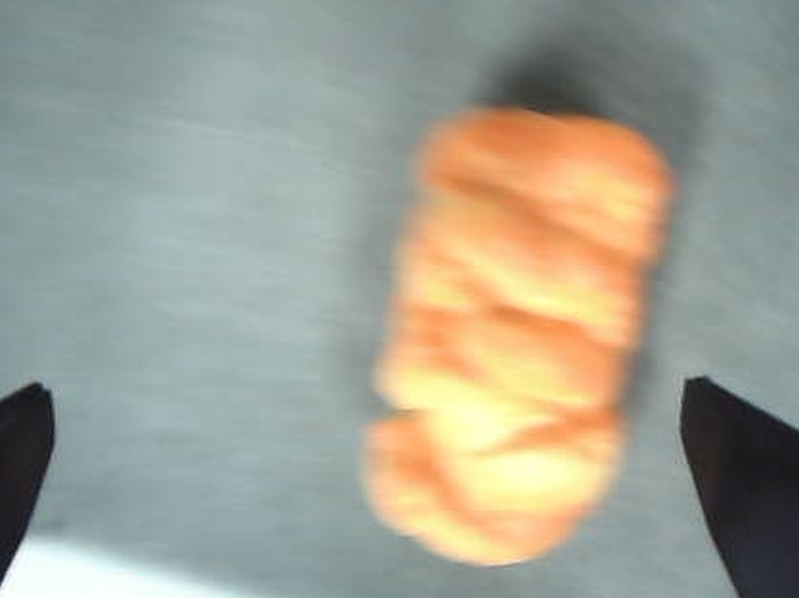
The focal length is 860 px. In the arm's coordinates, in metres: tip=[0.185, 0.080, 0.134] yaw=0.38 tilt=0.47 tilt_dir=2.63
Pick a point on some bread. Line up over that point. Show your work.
Bread: at (522, 337)
Spot straight below the gripper: (478, 323)
Gap right in the image ≈ 0.010 m
Gap up in the image ≈ -0.003 m
Image right, in the arm's axes = (cos(yaw), sin(yaw)) = (cos(0.38), sin(0.38)) = (0.929, 0.371)
Image up, in the arm's axes = (-sin(yaw), cos(yaw)) = (-0.371, 0.929)
Move = gap right × image right + gap up × image up = 0.010 × (0.929, 0.371) + (-0.003) × (-0.371, 0.929) = (0.010, 0.001) m
Goal = tip + move = (0.185, 0.080) + (0.010, 0.001) = (0.195, 0.081) m
Length of the move = √(0.010² + 0.001²) = 0.010 m
Lined up already (within 0.02 m)? 0.010 < 0.02, so yes
